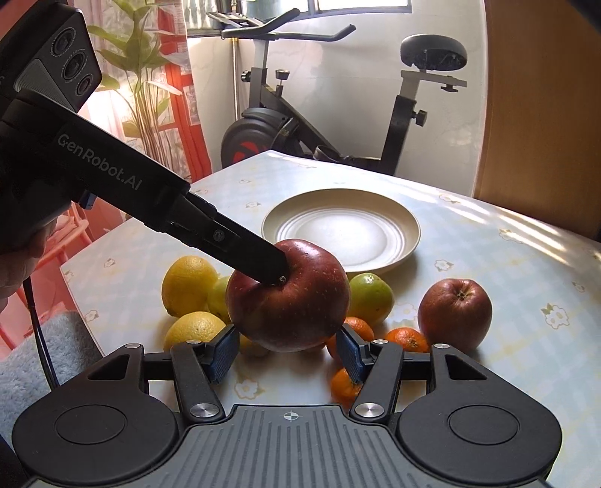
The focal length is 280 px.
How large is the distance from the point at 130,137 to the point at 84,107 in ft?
0.61

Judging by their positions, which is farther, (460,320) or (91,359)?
(91,359)

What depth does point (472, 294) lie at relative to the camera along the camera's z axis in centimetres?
18.4

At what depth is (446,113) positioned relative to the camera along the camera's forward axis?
0.85 metres

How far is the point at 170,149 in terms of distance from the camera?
815mm

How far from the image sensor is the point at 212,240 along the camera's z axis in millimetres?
112

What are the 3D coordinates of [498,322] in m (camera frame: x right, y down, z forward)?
(0.212, 0.060, 0.219)

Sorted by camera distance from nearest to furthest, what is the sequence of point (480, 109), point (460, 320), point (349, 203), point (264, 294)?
point (264, 294) → point (460, 320) → point (349, 203) → point (480, 109)

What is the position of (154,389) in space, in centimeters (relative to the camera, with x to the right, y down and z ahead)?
(-11.6, 11.0, 20.6)

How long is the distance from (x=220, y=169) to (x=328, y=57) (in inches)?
30.48

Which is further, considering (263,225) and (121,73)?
(121,73)

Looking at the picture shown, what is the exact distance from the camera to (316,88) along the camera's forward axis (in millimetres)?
1102

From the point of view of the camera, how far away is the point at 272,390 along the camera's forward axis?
205 millimetres

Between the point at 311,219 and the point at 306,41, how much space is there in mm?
1102

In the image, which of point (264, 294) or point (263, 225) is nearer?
point (264, 294)

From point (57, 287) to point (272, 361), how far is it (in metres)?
0.79

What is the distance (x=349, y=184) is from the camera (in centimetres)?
49.6

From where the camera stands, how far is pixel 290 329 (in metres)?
0.11

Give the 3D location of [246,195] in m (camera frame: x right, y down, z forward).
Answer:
(-0.074, -0.122, 0.493)

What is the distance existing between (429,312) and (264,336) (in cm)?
14.8

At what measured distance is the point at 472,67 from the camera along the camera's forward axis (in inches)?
26.18

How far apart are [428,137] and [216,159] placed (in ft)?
3.30

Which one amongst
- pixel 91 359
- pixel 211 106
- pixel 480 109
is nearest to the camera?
pixel 91 359
